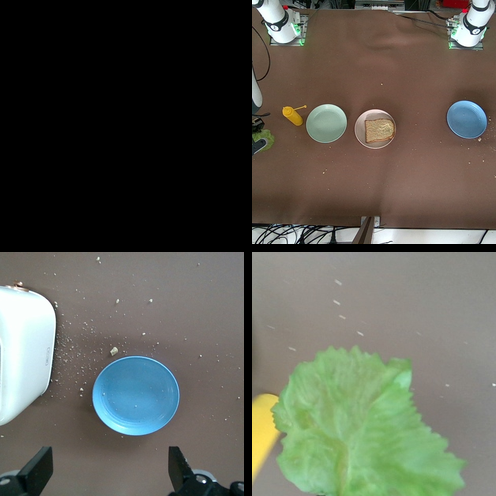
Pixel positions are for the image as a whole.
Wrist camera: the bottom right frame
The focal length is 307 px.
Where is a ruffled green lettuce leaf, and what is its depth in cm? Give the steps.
Location: (362, 450)
Edge pixels: (294, 484), (442, 437)
Apparent span = √((442 − 294)² + (484 − 437)²) = 155 px
Physical span ≈ 7.4 cm
Distance = focal length × physical span ÷ apparent span = 307 × 7.4 ÷ 155 = 14.7 cm
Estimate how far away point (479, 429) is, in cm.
37.0
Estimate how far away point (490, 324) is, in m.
0.32
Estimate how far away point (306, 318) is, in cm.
33.0
